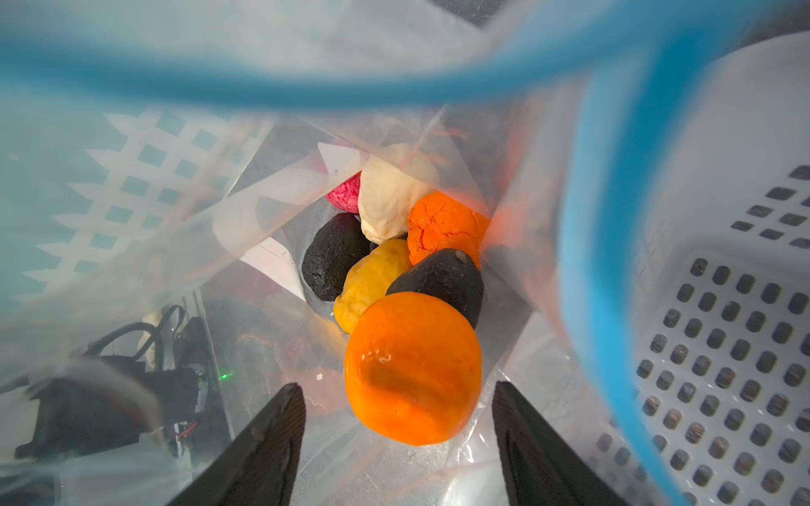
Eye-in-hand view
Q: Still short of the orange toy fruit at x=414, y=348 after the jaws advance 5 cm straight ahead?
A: No.
